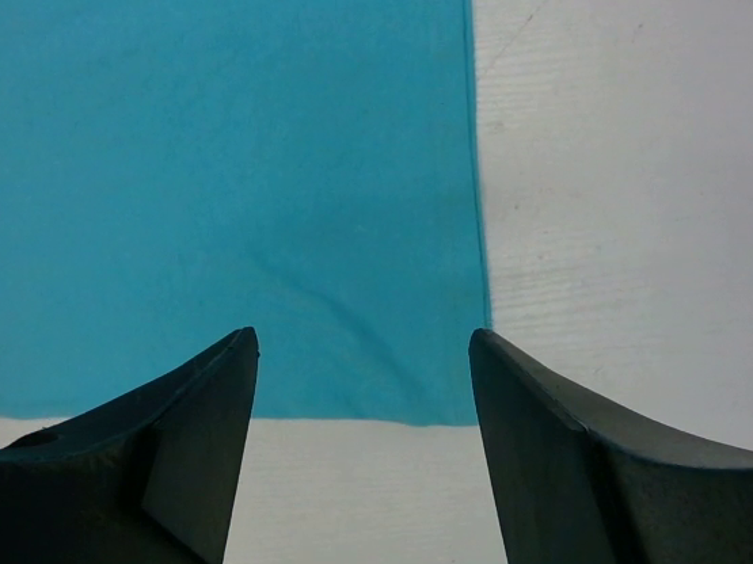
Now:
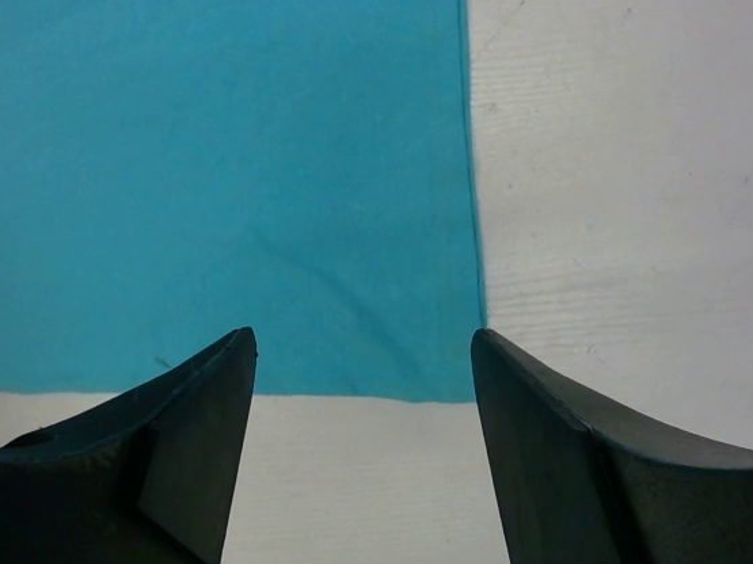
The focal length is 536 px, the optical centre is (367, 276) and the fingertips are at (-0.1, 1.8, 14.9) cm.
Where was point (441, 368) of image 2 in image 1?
[446, 391]
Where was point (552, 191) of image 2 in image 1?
[560, 212]
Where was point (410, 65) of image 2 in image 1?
[414, 83]
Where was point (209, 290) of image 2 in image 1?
[206, 313]
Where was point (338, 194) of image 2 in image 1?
[340, 216]
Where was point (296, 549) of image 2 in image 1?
out of view
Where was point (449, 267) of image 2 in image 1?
[455, 290]
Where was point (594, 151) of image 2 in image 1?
[603, 171]
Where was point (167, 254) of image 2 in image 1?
[162, 275]
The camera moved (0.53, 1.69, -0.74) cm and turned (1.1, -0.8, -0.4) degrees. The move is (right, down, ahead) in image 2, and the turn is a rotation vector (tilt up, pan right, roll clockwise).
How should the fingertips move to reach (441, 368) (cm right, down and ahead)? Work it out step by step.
In image 1: (446, 391)
Lens distortion: small
With the camera's turn undone = (446, 391) rotated by (-1.1, 0.8, 0.4) degrees = (453, 403)
Parallax in y = 403 - 368 = 35 px
Pixels from centre = 403 - 276 = 127 px
Depth = (focal length * move down - pixels from centre * move ahead) / parallax = (536 * 1.69 - 127 * (-0.74)) / 35 = (905.84 - (-93.98)) / 35 = 999.82 / 35 = 28.6 cm
Right of the camera = (x - centre x) * depth / focal length = (441 - 367) * 28.6 / 536 = 3.9 cm
Down from the camera = (y - centre y) * depth / focal length = (368 - 276) * 28.6 / 536 = 4.9 cm
Offset = (right, down, depth) - fingertips = (3.9, 4.9, 28.6) - (-0.1, 1.8, 14.9) = (4.0, 3.1, 13.7) cm
Between the fingers? no
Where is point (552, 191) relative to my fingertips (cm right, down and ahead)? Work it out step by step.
In image 1: (560, 212)
Lens distortion: small
With the camera's turn undone = (560, 212) rotated by (-1.1, 0.8, 0.4) degrees = (568, 223)
Parallax in y = 223 - 191 = 32 px
Pixels from centre = 223 - 276 = -53 px
Depth = (focal length * move down - pixels from centre * move ahead) / parallax = (536 * 1.69 - (-53) * (-0.74)) / 32 = (905.84 - 39.22) / 32 = 866.62 / 32 = 27.1 cm
Right of the camera = (x - centre x) * depth / focal length = (552 - 367) * 27.1 / 536 = 9.4 cm
Down from the camera = (y - centre y) * depth / focal length = (191 - 276) * 27.1 / 536 = -4.3 cm
Offset = (right, down, depth) - fingertips = (9.4, -4.3, 27.1) - (-0.1, 1.8, 14.9) = (9.5, -6.1, 12.2) cm
Between the fingers? no
